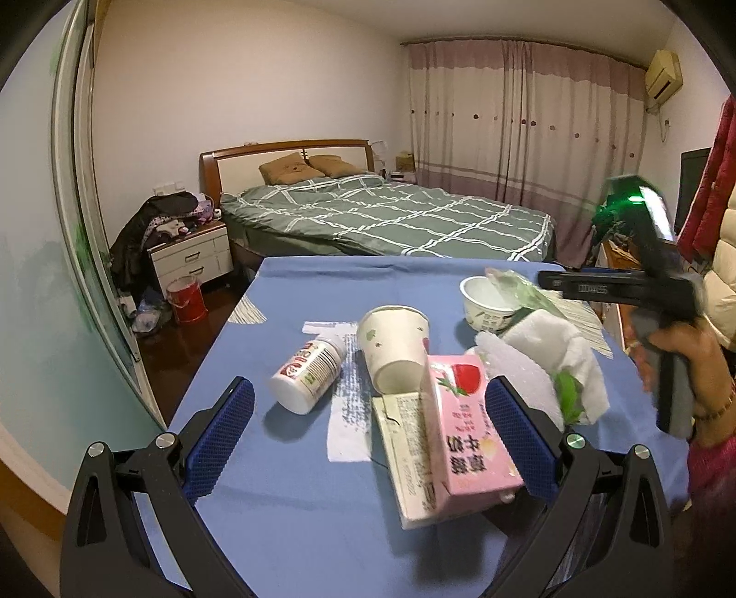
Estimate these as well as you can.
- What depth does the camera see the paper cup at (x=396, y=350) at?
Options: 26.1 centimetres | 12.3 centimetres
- 26.1 centimetres
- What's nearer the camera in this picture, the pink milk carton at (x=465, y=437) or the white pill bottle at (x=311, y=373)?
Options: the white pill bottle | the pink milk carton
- the pink milk carton
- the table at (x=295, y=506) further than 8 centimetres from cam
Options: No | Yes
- Yes
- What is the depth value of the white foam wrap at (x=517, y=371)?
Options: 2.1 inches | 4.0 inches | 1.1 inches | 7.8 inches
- 7.8 inches
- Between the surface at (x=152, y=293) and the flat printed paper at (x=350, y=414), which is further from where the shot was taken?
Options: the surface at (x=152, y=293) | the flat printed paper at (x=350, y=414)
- the surface at (x=152, y=293)
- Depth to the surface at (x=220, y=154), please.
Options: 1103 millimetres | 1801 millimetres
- 1801 millimetres
